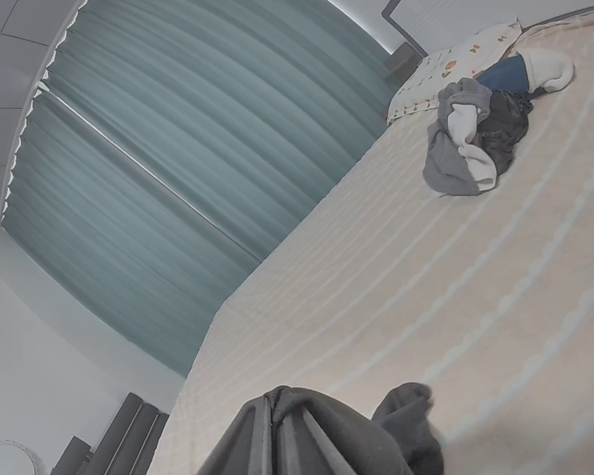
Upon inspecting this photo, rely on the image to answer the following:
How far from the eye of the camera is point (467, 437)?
161mm

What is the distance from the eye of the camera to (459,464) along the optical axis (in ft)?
0.475

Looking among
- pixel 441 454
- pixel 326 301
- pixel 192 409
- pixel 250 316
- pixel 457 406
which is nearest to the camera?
pixel 441 454

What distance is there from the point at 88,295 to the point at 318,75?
8.898 feet

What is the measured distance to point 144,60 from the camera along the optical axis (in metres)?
1.374

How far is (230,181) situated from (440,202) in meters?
1.447

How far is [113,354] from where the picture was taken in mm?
1803

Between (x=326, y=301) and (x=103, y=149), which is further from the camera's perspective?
(x=103, y=149)

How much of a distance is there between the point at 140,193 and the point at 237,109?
0.933 metres

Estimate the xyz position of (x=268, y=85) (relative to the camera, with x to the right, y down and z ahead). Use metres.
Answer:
(-0.160, -0.995, 1.506)

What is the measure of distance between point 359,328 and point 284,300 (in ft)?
1.288

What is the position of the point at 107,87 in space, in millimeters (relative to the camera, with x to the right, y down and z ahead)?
(-1350, -1177, 1395)

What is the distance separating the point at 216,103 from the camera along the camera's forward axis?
1516mm

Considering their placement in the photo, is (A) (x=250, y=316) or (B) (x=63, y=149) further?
(B) (x=63, y=149)

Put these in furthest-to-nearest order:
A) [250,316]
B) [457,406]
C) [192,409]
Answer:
[250,316], [192,409], [457,406]

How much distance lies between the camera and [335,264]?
676 mm

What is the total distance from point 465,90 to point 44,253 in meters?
3.090

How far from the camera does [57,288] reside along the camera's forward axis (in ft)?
5.799

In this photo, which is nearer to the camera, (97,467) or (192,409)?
(192,409)

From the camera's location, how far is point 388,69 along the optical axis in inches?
58.80

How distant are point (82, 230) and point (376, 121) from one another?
2.485m

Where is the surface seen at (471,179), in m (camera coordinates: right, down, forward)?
(0.306, -0.107, 0.393)

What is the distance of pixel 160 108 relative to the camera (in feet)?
4.888
